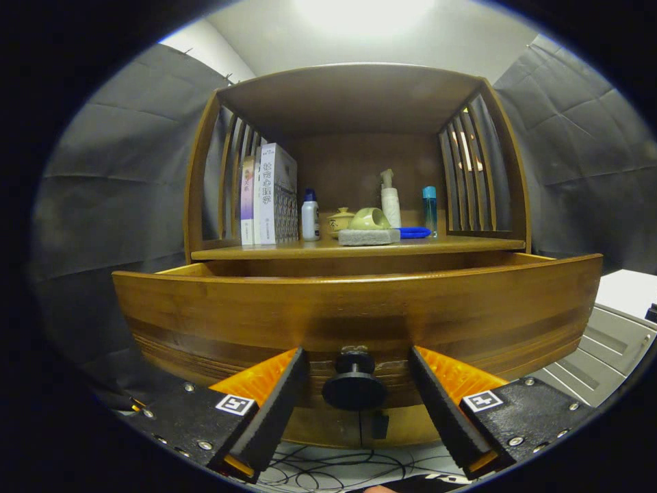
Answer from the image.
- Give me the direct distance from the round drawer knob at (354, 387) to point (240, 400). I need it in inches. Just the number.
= 2.5
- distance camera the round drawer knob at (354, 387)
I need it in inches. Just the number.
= 4.0
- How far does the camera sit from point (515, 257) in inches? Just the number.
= 9.1
